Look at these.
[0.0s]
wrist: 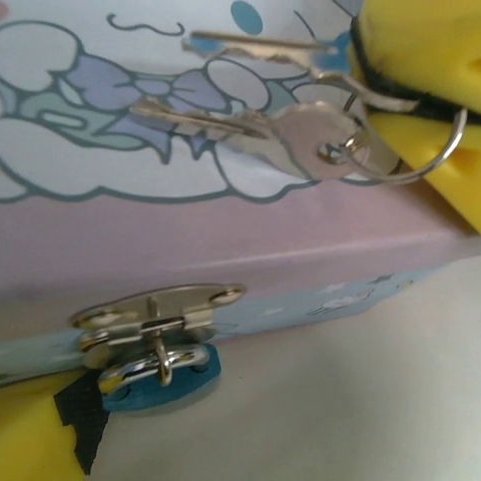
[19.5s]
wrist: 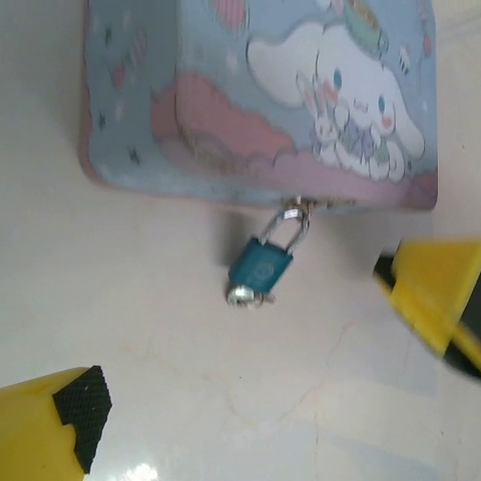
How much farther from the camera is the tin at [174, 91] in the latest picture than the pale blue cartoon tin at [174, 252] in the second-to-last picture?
0.056 meters
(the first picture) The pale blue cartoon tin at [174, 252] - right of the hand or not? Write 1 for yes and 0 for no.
0
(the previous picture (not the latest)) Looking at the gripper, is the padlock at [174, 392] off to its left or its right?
Left
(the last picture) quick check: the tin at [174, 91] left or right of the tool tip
Left
